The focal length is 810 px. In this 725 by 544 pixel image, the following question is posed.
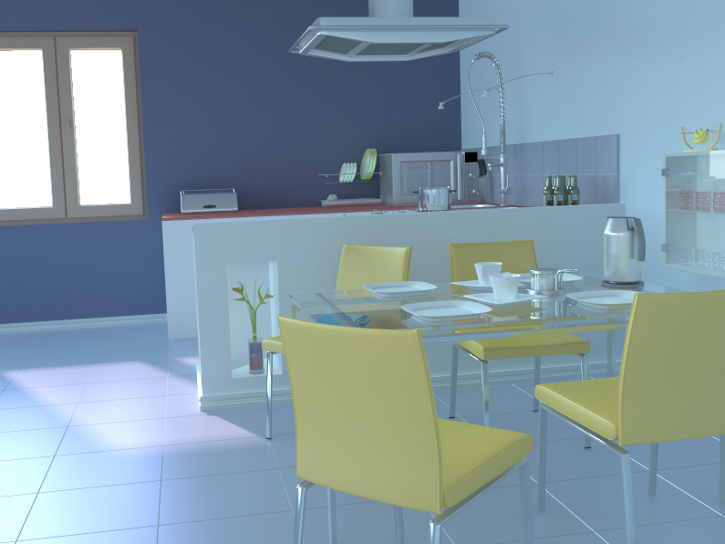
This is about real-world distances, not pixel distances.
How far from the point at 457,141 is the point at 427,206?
7.35ft

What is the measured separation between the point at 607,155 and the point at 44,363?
3.14m

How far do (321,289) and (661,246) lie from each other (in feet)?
4.58

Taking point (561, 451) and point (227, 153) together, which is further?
point (227, 153)

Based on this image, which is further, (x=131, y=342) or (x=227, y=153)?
(x=227, y=153)

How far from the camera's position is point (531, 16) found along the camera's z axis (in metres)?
4.62

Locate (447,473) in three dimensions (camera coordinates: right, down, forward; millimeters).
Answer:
(172, 409, 1669)

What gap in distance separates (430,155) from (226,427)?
111 inches

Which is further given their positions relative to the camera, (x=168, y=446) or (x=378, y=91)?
(x=378, y=91)

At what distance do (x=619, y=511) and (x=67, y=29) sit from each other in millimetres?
4496

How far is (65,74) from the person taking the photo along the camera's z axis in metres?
5.25

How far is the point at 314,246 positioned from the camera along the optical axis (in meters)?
3.48

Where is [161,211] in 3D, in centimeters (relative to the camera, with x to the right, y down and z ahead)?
(-137, -41, 545)

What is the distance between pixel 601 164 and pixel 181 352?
248 cm

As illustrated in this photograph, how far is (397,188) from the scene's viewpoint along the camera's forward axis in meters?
5.41

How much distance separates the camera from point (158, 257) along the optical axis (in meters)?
5.48

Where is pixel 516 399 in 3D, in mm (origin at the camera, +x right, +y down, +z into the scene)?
(657, 542, 3500)

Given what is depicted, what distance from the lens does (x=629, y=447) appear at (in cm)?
288

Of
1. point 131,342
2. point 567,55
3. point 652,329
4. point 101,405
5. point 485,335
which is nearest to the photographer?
point 652,329

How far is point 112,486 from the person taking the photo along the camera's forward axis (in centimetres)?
263

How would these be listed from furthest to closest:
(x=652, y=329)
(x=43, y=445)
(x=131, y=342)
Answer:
(x=131, y=342) → (x=43, y=445) → (x=652, y=329)

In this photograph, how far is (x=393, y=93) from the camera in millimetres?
5713

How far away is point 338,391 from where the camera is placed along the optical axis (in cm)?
164
